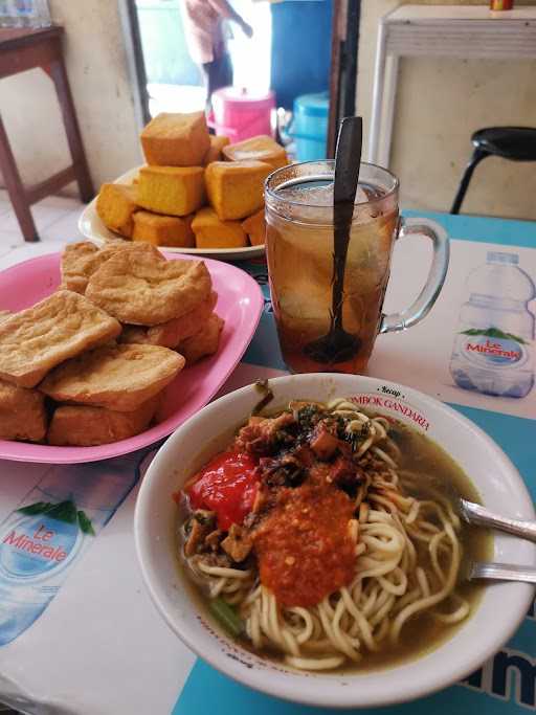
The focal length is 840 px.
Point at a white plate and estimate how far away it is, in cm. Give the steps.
Position in the image: (104, 233)
Opposite edges: (81, 215), (263, 254)
Span in the image = √((263 − 81)² + (254 − 215)²) = 186 px
Actual span ≈ 16.9 cm
Distance from the camera = focal length × actual span / span in the image = 840 × 16.9 / 186 = 76.3 cm
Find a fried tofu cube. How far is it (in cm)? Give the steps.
Position in the image: (98, 424)
Opposite edges: (48, 431), (154, 415)
Span in the image = √((154 − 48)² + (431 − 415)²) = 107 px
Actual span ≈ 6.5 cm
Distance from the camera = focal length × actual span / span in the image = 840 × 6.5 / 107 = 51.0 cm
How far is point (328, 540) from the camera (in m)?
0.432
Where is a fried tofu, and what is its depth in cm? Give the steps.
Position in the image: (114, 376)
Opposite edges: (40, 388), (183, 364)
Span in the image = √((183 − 40)² + (388 − 364)²) = 145 px
Actual span ≈ 9.0 cm
Distance from the camera = focal length × actual span / span in the image = 840 × 9.0 / 145 = 52.1 cm
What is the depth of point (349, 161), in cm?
49.3
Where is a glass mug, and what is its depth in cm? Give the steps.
Position in the image: (317, 269)
Opposite edges: (332, 162), (340, 372)
Span in the image = √((340 − 332)² + (372 − 162)²) = 210 px
Actual span ≈ 13.6 cm
Distance from the camera = focal length × actual span / span in the image = 840 × 13.6 / 210 = 54.4 cm
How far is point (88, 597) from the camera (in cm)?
44.5
